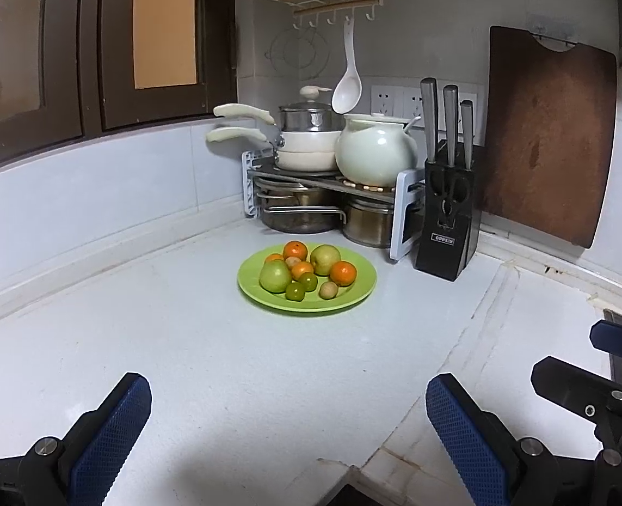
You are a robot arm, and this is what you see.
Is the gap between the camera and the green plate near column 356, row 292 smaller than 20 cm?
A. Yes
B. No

B. No

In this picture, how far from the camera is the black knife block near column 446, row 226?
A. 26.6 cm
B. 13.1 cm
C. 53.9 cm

C. 53.9 cm

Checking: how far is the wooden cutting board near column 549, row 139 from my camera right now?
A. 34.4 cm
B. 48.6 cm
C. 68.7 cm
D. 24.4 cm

B. 48.6 cm

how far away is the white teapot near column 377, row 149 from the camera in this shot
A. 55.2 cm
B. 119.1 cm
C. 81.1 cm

A. 55.2 cm

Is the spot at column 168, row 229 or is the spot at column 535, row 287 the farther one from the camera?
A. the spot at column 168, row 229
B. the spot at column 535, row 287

A. the spot at column 168, row 229

